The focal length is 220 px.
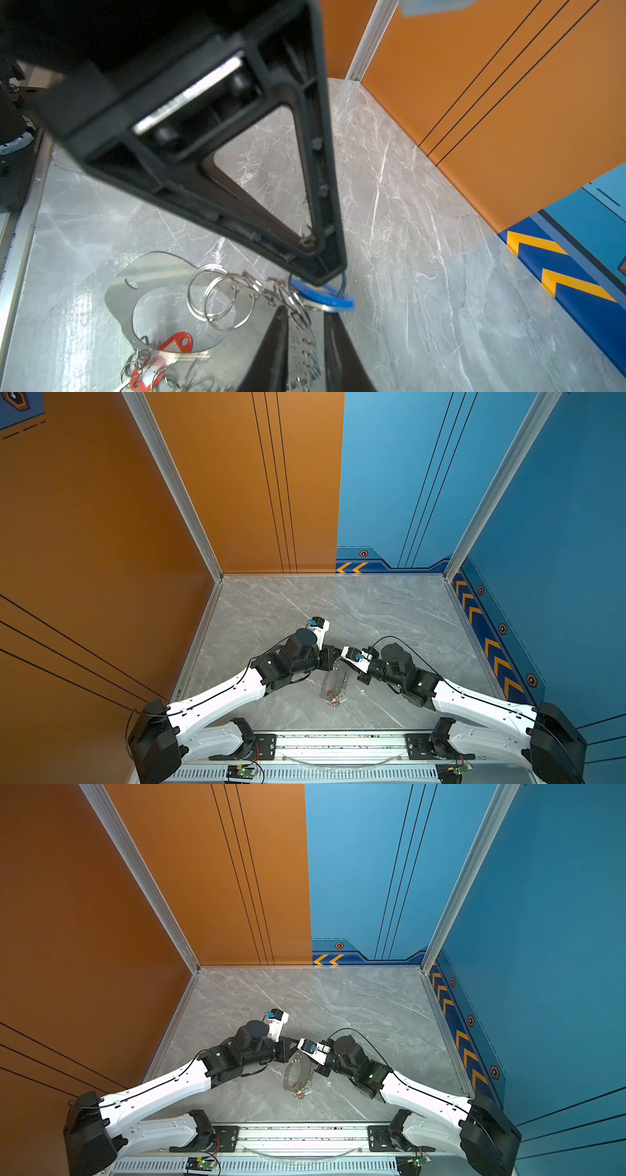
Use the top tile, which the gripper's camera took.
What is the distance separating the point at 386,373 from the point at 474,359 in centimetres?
14.1

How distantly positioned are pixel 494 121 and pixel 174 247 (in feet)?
2.117

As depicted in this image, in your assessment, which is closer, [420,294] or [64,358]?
[64,358]

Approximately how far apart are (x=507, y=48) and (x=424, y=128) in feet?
0.701

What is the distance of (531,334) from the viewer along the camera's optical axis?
0.340 m

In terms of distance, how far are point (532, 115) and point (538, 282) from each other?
0.989 ft

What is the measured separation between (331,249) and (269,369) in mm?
38

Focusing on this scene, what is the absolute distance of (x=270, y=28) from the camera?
4.7 cm

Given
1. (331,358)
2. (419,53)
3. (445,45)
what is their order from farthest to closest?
(419,53) > (445,45) > (331,358)

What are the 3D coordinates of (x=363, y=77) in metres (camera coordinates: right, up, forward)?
(0.208, 0.374, 0.783)

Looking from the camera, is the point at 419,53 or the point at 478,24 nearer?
the point at 478,24

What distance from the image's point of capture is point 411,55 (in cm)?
62.1

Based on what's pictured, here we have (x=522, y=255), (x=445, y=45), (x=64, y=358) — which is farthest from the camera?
(x=445, y=45)

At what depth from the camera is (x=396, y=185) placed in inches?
18.08

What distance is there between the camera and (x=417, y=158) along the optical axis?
0.561 m

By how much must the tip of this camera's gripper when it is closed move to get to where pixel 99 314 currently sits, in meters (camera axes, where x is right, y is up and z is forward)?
(-0.185, -0.056, 0.105)

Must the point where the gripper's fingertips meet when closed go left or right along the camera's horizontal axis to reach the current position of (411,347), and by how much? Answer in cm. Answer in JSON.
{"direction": "right", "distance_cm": 13.3}

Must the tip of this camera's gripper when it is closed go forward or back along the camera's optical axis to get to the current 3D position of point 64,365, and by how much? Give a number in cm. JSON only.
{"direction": "forward", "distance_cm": 8.1}

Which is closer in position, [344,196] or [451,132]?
[344,196]

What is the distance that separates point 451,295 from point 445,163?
1.182 ft

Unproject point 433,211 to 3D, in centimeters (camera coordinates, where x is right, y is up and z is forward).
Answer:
(26.1, -4.2, 44.9)

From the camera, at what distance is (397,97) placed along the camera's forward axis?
0.678 m

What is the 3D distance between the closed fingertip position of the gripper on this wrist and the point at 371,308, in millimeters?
228

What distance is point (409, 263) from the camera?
347 millimetres

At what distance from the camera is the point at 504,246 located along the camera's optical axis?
1.488ft

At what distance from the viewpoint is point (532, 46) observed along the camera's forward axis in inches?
16.48

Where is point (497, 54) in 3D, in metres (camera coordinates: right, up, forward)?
(0.407, 0.265, 0.464)
